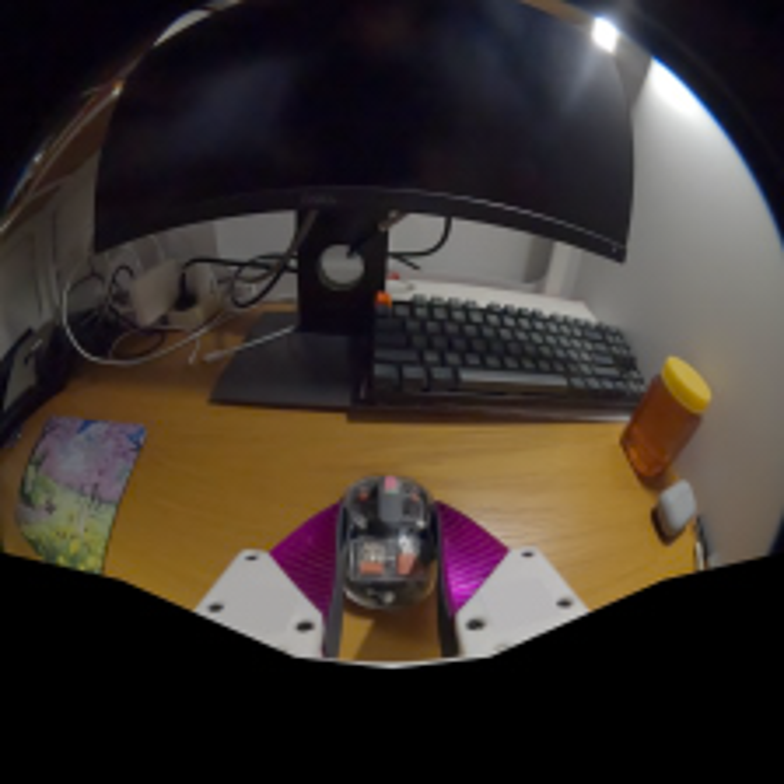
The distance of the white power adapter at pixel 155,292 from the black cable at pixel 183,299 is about 0.05 meters.
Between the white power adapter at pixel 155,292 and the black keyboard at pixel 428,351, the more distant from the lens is the white power adapter.
